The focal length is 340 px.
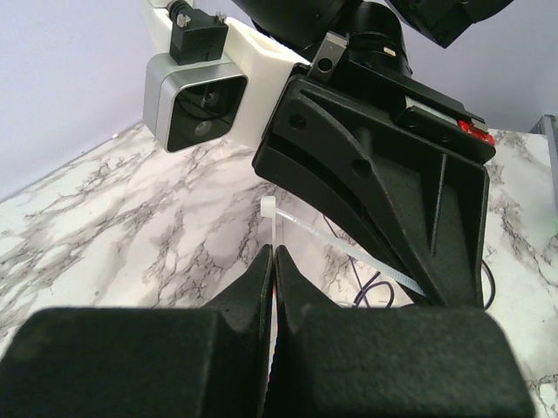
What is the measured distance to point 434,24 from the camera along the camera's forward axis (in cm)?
18.3

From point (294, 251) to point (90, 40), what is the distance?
0.55 meters

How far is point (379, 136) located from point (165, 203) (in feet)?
1.25

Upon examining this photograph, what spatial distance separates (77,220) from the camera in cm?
45.9

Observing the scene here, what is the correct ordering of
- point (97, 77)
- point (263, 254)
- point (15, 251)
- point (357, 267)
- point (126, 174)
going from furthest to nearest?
1. point (97, 77)
2. point (126, 174)
3. point (15, 251)
4. point (357, 267)
5. point (263, 254)

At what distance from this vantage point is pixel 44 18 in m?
0.54

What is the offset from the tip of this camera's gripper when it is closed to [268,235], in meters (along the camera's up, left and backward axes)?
(-0.012, 0.006, -0.256)

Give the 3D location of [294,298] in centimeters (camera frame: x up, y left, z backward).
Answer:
(-2.3, -0.4, -8.9)

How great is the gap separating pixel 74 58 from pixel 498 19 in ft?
2.34

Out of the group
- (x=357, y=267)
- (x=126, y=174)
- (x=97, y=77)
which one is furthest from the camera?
(x=97, y=77)

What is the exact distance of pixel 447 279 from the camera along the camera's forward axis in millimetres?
136

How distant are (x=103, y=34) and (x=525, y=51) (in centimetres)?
73.4

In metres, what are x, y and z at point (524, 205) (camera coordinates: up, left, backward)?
(0.005, -0.297, -0.408)

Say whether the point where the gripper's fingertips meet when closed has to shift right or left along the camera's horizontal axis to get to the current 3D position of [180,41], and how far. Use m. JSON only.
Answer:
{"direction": "left", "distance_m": 0.034}

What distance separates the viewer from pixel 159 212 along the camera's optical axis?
1.502 feet

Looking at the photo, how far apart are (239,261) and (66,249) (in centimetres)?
22.1

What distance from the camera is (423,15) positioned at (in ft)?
0.60

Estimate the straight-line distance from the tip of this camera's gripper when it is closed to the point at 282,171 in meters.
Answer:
0.04

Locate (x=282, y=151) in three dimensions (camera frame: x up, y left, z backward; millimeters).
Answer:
(28, -2, -160)

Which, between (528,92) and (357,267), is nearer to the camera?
(357,267)

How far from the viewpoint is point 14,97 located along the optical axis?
0.53 meters

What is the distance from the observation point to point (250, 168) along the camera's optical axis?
52.5 centimetres

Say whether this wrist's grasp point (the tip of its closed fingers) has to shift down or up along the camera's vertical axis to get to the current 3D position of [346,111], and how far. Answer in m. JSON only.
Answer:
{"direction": "up", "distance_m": 0.060}

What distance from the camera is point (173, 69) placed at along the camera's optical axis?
145 millimetres

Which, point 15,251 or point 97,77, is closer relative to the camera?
point 15,251

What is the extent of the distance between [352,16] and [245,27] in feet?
0.24

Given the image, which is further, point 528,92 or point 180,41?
point 528,92
